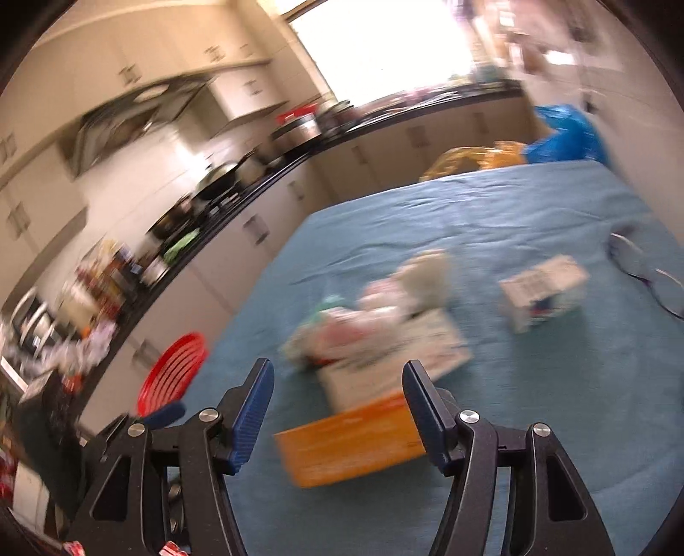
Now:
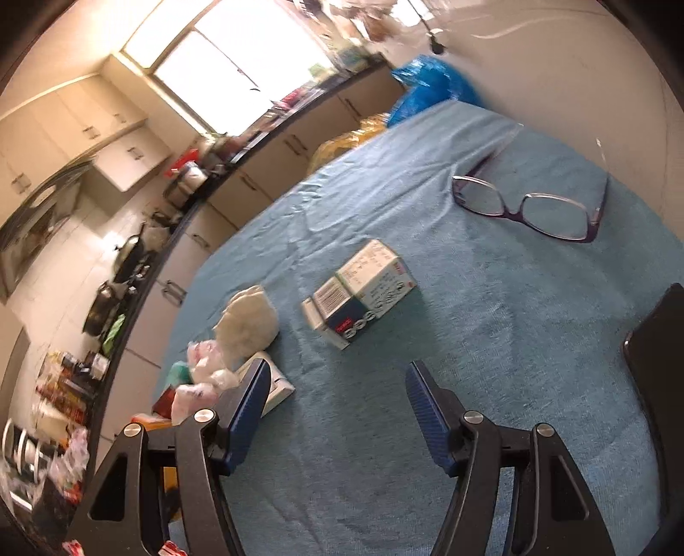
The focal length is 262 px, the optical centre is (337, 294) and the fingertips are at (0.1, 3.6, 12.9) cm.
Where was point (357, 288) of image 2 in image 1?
[560, 286]
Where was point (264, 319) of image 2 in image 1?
[448, 282]
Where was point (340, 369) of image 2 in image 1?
[519, 349]
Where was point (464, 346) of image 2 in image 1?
[608, 358]
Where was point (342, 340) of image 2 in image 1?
[527, 325]
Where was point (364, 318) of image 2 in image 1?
[551, 313]
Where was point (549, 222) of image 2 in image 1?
[665, 294]
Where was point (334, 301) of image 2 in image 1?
[538, 290]
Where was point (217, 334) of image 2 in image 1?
[403, 278]
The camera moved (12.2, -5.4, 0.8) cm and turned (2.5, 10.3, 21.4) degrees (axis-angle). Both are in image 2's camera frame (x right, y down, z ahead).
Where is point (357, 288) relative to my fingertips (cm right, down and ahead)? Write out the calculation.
Match in image 1: (560, 286)
Lens distortion: too large to triangulate
Depth ≈ 17.6 cm
Right of the camera = (x − centre x) × depth ÷ focal length = (357 − 337) × 17.6 ÷ 262 = 1.3 cm
Down from the camera = (y − centre y) × depth ÷ focal length = (288 − 294) × 17.6 ÷ 262 = -0.4 cm
Offset = (right, down, depth) − fingertips = (1.3, -0.4, 17.6) − (0.1, 3.6, 12.9) = (1.2, -4.0, 4.7) cm
Would closing now pinch that exact spot? no
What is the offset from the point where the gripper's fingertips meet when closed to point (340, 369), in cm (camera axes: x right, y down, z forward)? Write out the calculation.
Match in image 1: (519, 349)
Lens distortion: too large to triangulate
Depth ≈ 18.9 cm
Right of the camera = (x − centre x) × depth ÷ focal length = (340 − 337) × 18.9 ÷ 262 = 0.2 cm
Down from the camera = (y − centre y) × depth ÷ focal length = (369 − 294) × 18.9 ÷ 262 = 5.4 cm
Offset = (right, down, depth) − fingertips = (0.2, 5.4, 18.9) − (0.1, 3.6, 12.9) = (0.1, 1.8, 6.0) cm
Would closing now pinch that exact spot? no
